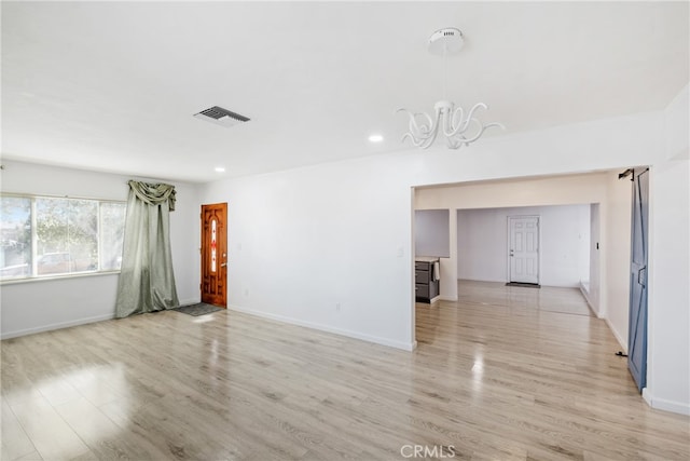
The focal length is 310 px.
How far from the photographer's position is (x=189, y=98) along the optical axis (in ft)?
7.97

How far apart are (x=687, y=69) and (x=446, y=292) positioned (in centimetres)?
552

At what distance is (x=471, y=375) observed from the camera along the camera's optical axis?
3293mm

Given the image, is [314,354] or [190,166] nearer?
[314,354]

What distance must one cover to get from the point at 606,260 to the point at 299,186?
209 inches

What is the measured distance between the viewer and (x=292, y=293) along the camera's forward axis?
17.0ft

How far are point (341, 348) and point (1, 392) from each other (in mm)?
3387

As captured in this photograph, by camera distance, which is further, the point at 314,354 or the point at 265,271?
the point at 265,271

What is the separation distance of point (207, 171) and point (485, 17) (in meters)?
4.81

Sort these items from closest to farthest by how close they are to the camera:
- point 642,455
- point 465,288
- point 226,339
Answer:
1. point 642,455
2. point 226,339
3. point 465,288

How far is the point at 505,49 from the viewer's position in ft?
5.81

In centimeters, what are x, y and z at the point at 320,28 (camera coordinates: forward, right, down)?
(160, -12, -103)

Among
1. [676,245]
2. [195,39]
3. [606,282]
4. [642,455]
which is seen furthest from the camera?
[606,282]

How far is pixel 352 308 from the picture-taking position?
4.53 m

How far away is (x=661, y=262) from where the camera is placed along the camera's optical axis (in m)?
2.64

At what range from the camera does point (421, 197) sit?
730 cm

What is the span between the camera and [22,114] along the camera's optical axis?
2.73 metres

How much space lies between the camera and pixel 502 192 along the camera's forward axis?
639 centimetres

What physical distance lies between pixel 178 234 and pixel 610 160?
694 cm

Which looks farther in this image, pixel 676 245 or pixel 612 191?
pixel 612 191

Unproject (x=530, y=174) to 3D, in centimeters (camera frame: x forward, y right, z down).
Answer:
(323, 192, -58)

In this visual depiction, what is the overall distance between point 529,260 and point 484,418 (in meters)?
7.57

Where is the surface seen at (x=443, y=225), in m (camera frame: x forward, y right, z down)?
(9.15, 2.88, -0.16)
